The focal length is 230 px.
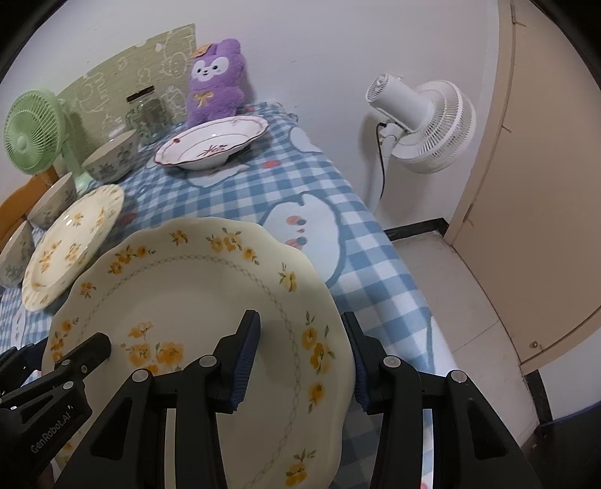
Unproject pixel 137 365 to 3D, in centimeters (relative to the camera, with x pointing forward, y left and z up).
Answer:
(11.1, 10.4, -6.9)

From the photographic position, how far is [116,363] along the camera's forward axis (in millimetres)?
110

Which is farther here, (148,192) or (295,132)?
(295,132)

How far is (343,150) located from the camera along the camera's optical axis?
2.220 ft

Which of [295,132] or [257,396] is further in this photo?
[295,132]

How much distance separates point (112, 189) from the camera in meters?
0.222

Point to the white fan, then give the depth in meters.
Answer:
(425, 124), 0.424 meters

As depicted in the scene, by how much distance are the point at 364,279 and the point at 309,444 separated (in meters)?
0.113

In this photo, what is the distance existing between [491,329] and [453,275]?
348mm

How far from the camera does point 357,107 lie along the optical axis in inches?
22.27

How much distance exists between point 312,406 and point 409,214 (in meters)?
1.111

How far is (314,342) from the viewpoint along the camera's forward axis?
0.328 feet

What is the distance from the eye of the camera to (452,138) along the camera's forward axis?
366 mm

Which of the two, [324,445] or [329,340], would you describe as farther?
[329,340]

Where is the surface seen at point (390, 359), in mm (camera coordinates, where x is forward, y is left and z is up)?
(75, -34, -37)

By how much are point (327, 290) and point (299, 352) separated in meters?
0.033

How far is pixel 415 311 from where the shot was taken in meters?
0.136

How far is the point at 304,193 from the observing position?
0.729ft
